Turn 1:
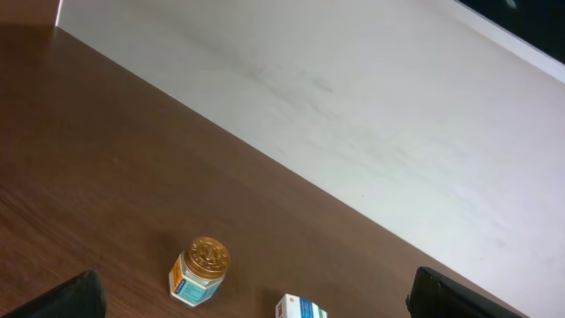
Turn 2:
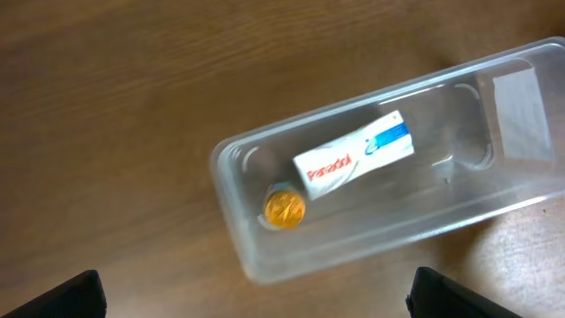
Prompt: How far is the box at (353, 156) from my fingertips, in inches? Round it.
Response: It measures 10 inches.

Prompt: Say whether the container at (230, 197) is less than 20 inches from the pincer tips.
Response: yes

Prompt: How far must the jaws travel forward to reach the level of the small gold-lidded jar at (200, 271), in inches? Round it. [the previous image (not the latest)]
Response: I'd say 5 inches.

